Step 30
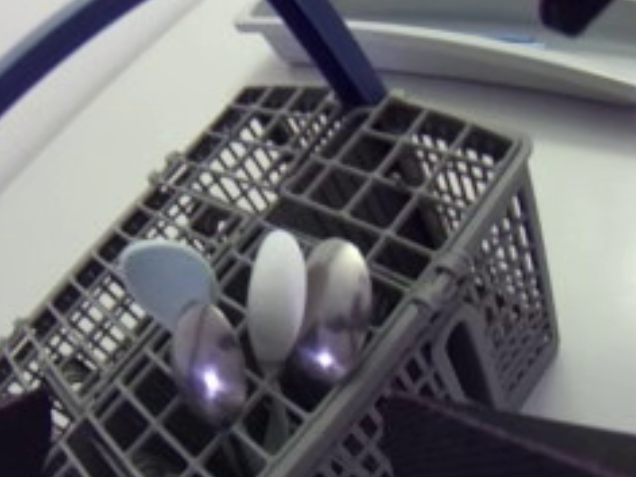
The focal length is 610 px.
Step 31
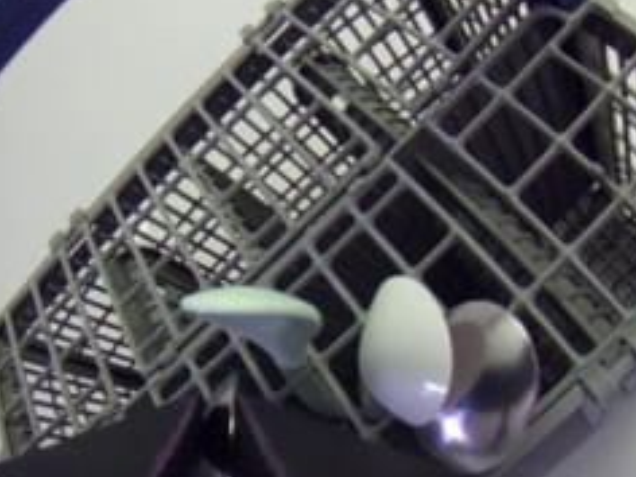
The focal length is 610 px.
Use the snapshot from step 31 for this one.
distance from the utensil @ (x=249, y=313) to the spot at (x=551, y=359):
6.2 cm
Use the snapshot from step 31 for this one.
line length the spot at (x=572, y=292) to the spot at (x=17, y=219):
44.1 cm
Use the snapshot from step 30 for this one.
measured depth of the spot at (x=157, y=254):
14.8 cm
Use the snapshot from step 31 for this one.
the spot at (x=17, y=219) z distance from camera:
44.7 cm
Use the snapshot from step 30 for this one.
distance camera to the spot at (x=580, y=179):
31.3 cm
